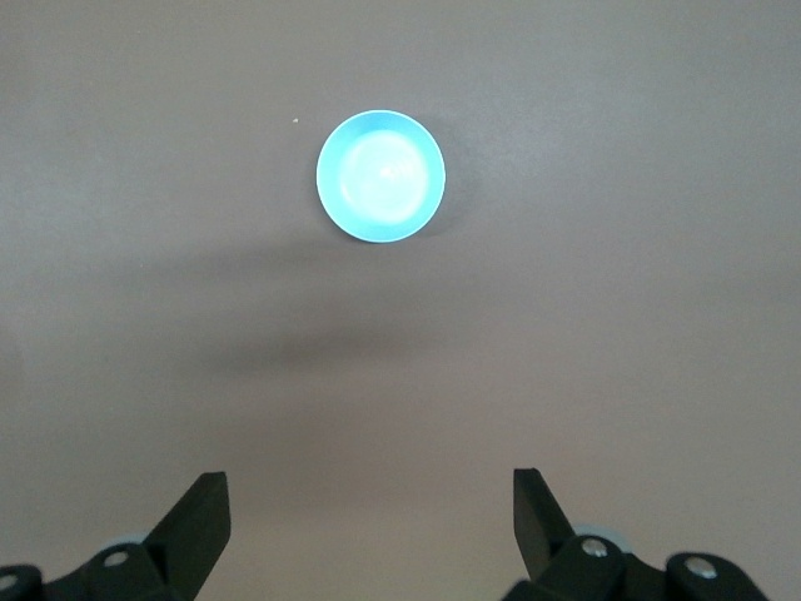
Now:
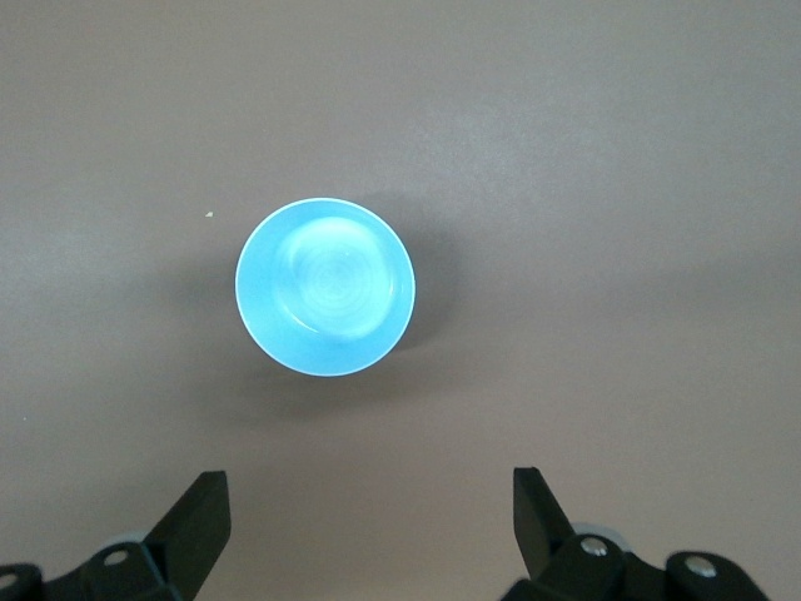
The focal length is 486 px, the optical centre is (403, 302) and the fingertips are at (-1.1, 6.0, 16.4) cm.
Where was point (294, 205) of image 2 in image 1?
[365, 114]
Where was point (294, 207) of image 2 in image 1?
[365, 115]
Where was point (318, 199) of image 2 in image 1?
[383, 111]
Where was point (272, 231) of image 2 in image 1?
[345, 133]
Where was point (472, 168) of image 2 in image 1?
[493, 104]
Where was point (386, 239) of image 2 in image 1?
[426, 150]
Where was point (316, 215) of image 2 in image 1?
[377, 127]
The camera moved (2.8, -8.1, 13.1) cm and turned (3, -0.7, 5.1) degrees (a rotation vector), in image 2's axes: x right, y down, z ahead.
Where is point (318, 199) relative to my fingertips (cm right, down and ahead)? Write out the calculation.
In image 1: (383, 111)
Lens distortion: small
With the camera's turn undone = (383, 111) rotated by (-3, 0.7, -5.1) degrees = (374, 142)
Disparity in y = 142 - 199 = -57 px
Pixels from centre = 142 - 302 = -160 px
Depth = (focal length * move down - pixels from centre * move ahead) / disparity = (486 * (-8.1) - (-160) * 13.1) / (-57) = (-3936.6 - (-2096)) / (-57) = -1840.6 / (-57) = 32.3 cm
Right of the camera = (x - centre x) * depth / focal length = (318 - 403) * 32.3 / 486 = -5.6 cm
Down from the camera = (y - centre y) * depth / focal length = (199 - 302) * 32.3 / 486 = -6.8 cm
Offset = (right, down, depth) - fingertips = (-5.6, -6.8, 32.3) - (-1.1, 6.0, 16.4) = (-4.5, -12.8, 15.9) cm
Is that point where the fingertips would close? no
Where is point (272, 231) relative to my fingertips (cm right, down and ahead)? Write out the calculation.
In image 1: (345, 133)
Lens distortion: small
With the camera's turn undone = (345, 133) rotated by (-3, 0.7, -5.1) degrees = (338, 167)
Disparity in x = 338 - 272 = 66 px
Pixels from centre = 338 - 403 = -65 px
Depth = (focal length * move right - pixels from centre * move ahead) / disparity = (486 * 2.8 - (-65) * 13.1) / 66 = (1360.8 - (-851.5)) / 66 = 2212.3 / 66 = 33.5 cm
Right of the camera = (x - centre x) * depth / focal length = (272 - 403) * 33.5 / 486 = -9.0 cm
Down from the camera = (y - centre y) * depth / focal length = (231 - 302) * 33.5 / 486 = -4.9 cm
Offset = (right, down, depth) - fingertips = (-9.0, -4.9, 33.5) - (-1.1, 6.0, 16.4) = (-7.9, -10.9, 17.1) cm
Is that point where the fingertips would close? no
